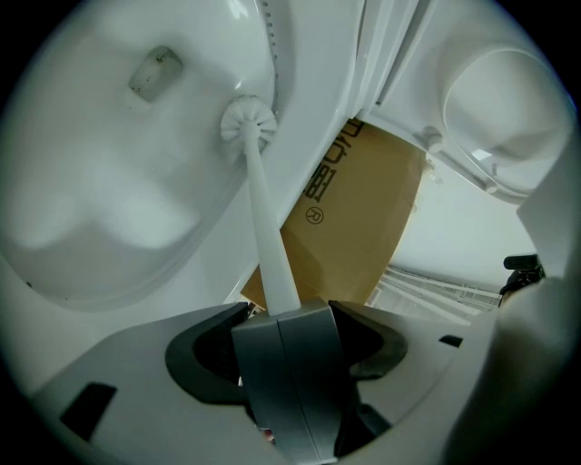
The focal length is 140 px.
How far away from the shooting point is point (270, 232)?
11.0cm

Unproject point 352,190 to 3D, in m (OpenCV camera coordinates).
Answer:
(0.131, -0.093, 0.260)

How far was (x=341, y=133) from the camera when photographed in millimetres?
260

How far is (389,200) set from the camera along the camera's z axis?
25.5cm

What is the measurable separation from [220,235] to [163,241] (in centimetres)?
9.6

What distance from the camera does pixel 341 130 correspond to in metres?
0.260

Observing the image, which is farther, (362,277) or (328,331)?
(362,277)

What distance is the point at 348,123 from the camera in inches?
10.18

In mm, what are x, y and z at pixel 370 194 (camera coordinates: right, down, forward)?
(172, -85, 258)

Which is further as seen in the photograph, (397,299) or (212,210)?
(397,299)

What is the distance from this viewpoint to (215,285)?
18.4 cm

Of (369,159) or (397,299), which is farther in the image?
(397,299)

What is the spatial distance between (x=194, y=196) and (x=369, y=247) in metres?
0.333

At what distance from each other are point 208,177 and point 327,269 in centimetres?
27.1

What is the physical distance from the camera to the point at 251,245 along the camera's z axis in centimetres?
19.2

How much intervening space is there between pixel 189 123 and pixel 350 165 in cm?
31.0

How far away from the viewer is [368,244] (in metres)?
0.259

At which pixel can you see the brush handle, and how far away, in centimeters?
(268,255), 10.6 centimeters
